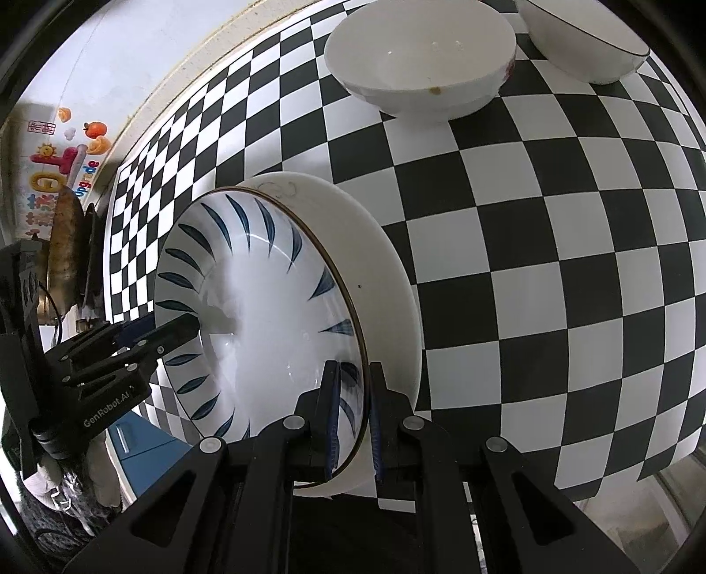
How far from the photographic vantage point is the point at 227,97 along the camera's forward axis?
0.23m

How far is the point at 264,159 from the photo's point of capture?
0.21 metres

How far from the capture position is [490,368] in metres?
0.14

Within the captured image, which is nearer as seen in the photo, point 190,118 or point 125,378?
point 125,378

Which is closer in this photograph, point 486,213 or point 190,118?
point 486,213

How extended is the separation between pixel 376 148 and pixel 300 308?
120mm

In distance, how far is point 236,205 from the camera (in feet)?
0.46

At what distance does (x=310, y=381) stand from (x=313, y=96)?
0.23 meters

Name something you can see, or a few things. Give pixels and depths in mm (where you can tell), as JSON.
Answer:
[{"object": "black-and-white checkered table", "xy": [551, 264], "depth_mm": 128}, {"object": "dark-rimmed bowl", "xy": [582, 39]}, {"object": "stove", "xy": [66, 251]}, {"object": "plain white bowl", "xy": [419, 58]}]

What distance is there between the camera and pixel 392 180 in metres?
0.17

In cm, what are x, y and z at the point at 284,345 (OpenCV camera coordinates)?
(-3.9, 2.8, 15.7)

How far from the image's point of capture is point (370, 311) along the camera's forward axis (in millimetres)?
108

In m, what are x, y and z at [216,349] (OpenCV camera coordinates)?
(-0.099, 0.038, 0.182)

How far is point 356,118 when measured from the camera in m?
0.17

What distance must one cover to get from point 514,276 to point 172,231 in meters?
0.22

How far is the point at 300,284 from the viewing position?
145 mm

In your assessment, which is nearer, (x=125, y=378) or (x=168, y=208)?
(x=125, y=378)

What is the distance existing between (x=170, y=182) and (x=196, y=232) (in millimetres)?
206
